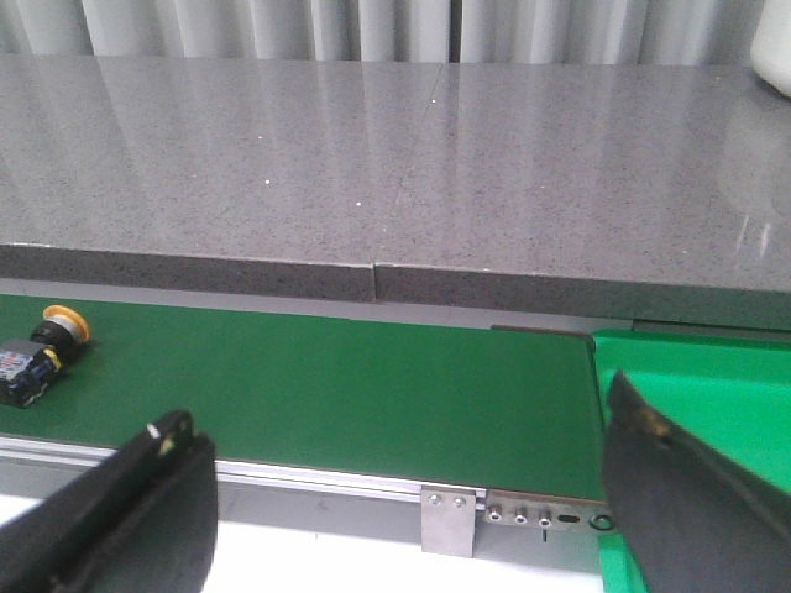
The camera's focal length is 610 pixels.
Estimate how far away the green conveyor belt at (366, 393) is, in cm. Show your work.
True span ~ 38.3 cm
Edge pixels: (77, 362), (599, 419)
Span in pixels = sqrt((599 - 77)**2 + (419 - 362)**2) = 525 px
Depth = focal length * true span / span in pixels = 610 * 38.3 / 525 = 44.5 cm
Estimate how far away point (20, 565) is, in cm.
6.6
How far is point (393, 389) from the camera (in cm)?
43.4
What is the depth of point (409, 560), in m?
0.40
